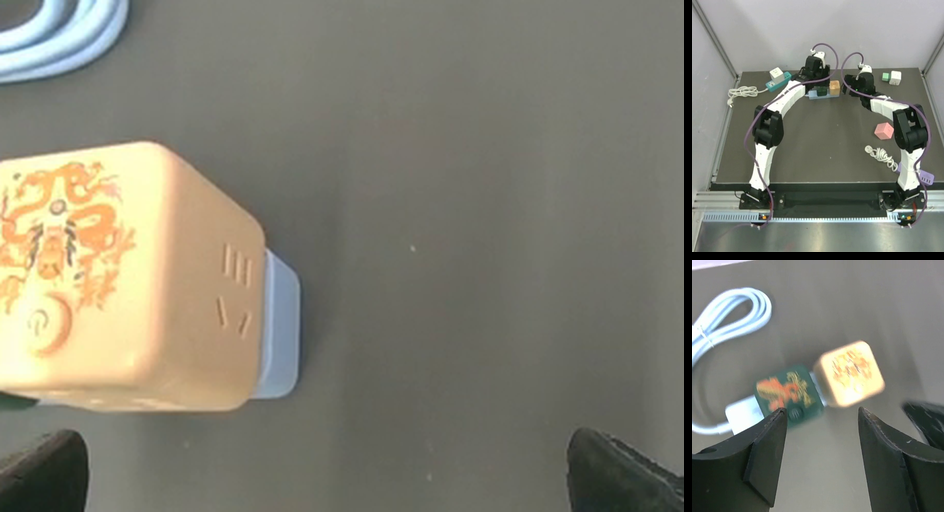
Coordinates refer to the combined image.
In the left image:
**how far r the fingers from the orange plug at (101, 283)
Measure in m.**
0.068

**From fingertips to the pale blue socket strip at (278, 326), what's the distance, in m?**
0.095

